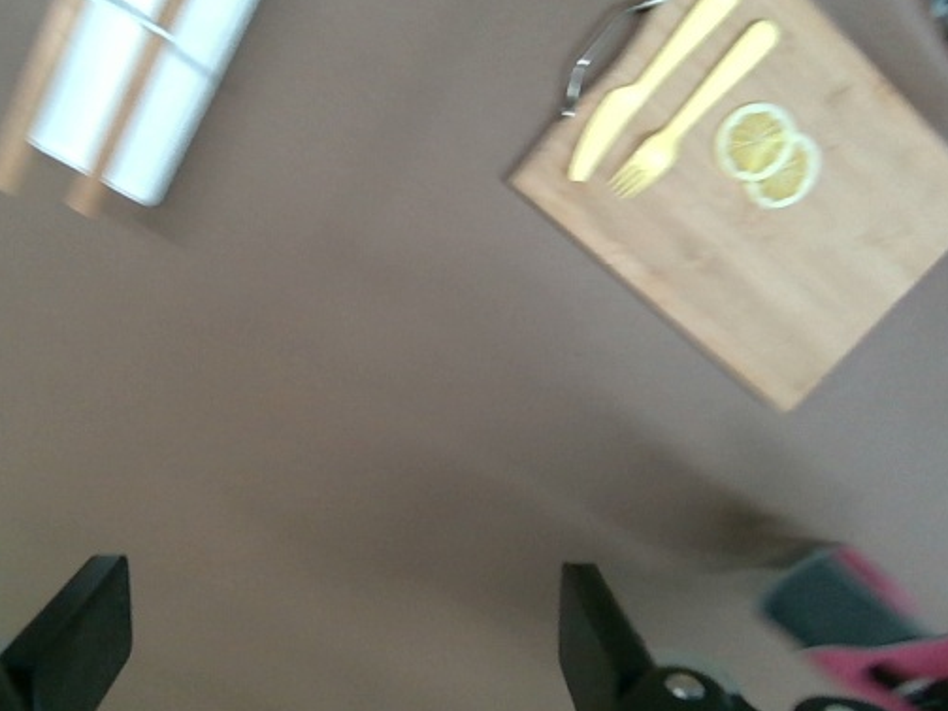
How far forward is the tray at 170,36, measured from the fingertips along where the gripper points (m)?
0.281 m
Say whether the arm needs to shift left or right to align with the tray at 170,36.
left
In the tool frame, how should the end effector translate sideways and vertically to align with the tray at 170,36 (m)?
left by 0.120 m; up by 0.208 m
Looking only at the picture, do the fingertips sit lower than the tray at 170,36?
yes
